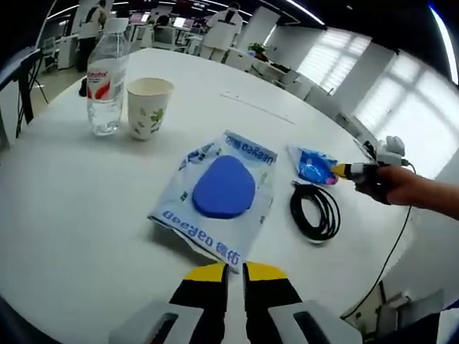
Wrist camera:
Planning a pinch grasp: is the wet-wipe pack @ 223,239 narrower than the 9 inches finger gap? Yes.
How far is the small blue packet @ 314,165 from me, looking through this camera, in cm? Estimated at 38.0 centimetres.
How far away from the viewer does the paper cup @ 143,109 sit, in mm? It's about 176 millimetres away.
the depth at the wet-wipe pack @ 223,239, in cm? Roughly 17.6 centimetres.
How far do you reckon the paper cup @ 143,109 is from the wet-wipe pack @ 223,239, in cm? About 18.7 centimetres apart.
